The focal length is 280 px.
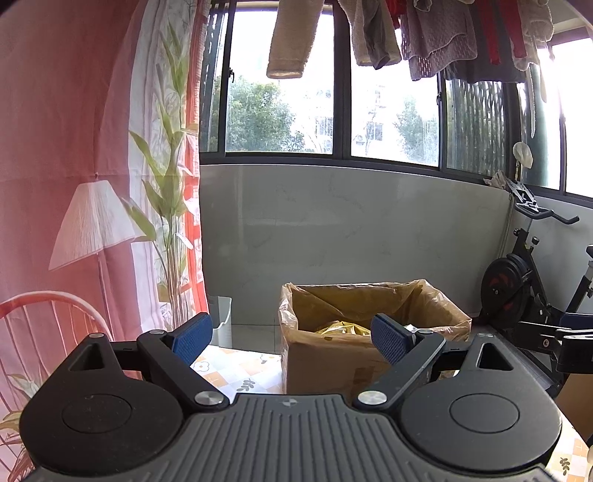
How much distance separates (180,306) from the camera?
0.748 m

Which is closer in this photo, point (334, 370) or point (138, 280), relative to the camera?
point (334, 370)

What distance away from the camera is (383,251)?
1.653m

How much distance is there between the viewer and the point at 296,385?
14.79 inches

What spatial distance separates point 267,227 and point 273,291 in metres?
0.394

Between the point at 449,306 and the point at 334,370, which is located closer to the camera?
the point at 334,370

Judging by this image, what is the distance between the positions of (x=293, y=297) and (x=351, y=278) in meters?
1.211

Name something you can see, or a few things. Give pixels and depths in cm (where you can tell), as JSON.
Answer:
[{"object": "cardboard box", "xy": [327, 366], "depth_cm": 36.4}, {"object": "floral checked cloth", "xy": [237, 370], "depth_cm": 59.7}, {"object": "printed curtain", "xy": [73, 186], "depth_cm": 31.9}, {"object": "white bin", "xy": [222, 320]}, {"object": "yellow snack pack", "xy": [338, 328]}]

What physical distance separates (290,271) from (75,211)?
1.375 m

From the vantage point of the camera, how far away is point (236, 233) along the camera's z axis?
157.2cm

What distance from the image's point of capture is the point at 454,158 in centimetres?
167.3

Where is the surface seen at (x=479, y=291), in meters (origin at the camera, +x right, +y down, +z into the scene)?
(1.482, 0.316, 1.789)

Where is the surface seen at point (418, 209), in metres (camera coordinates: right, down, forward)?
(0.804, -0.263, 1.597)

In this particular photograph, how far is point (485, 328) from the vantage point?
158.6 centimetres

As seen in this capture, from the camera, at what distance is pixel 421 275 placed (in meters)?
1.717

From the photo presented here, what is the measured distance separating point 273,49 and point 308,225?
98.5 cm

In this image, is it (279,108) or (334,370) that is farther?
(279,108)

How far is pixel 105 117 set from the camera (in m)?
0.364
